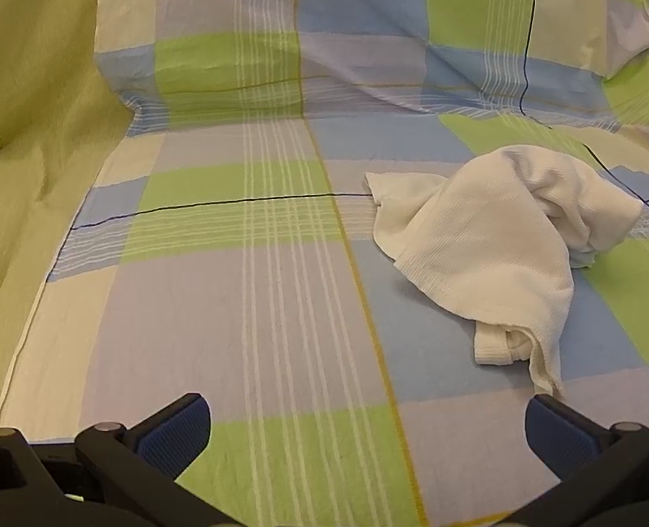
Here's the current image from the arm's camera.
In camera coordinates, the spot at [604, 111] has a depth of 657 mm.
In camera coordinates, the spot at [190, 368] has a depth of 255 mm.
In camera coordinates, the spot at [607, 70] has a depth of 641 mm.
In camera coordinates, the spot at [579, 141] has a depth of 565 mm.
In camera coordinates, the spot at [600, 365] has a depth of 257 mm.
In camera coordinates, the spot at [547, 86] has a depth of 640 mm.
